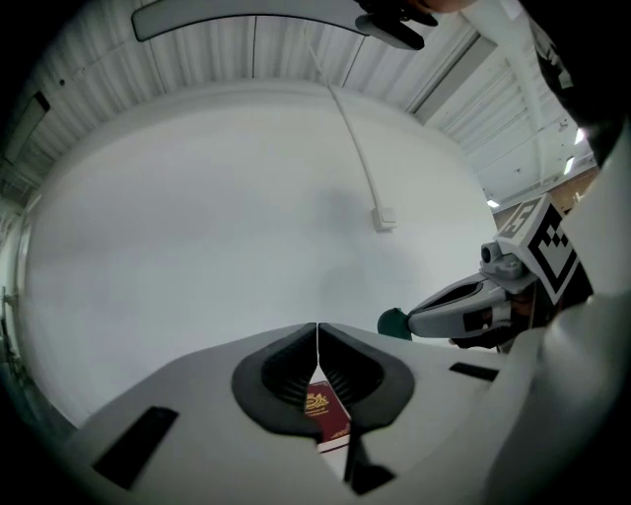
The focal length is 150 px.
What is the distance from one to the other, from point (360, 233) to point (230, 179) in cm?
51.1

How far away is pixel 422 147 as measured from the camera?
2.836 feet

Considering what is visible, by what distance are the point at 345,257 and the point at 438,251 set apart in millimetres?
553

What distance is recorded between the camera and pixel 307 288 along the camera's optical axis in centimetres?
44.8

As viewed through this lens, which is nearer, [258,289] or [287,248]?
[258,289]

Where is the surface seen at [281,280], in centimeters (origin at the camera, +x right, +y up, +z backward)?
(-10.3, -8.6, -43.4)

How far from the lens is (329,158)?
580 millimetres

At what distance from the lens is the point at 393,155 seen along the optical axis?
712 millimetres

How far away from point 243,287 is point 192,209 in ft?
1.03

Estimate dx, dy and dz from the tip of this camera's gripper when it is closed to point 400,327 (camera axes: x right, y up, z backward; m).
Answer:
(0.087, -0.033, -0.035)

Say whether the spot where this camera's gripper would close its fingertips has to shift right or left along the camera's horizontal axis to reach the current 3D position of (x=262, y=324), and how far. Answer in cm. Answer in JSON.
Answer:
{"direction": "left", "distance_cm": 16.3}

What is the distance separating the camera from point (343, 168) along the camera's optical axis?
1.923 ft

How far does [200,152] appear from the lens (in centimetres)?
44.5

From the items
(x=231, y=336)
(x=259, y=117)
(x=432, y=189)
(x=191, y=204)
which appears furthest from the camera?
(x=432, y=189)

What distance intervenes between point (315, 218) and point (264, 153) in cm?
33.9

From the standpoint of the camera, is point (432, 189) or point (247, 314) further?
point (432, 189)

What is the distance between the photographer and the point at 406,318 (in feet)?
0.48

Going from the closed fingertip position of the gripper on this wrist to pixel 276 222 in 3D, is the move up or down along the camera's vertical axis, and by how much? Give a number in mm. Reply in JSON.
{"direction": "up", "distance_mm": 148}

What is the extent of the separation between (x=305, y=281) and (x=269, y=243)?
0.529 feet

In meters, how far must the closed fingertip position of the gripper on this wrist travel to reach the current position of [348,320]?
0.40

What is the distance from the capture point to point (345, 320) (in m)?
0.46

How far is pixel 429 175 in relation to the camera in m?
0.78

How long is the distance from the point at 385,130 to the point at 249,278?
1.15 meters

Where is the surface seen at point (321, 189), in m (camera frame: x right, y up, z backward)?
(0.021, 0.232, -0.534)

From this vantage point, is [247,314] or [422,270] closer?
[247,314]

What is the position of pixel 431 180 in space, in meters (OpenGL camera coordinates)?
(0.746, 0.459, -0.772)

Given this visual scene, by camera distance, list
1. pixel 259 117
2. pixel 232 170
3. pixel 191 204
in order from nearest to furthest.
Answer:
pixel 191 204 < pixel 232 170 < pixel 259 117
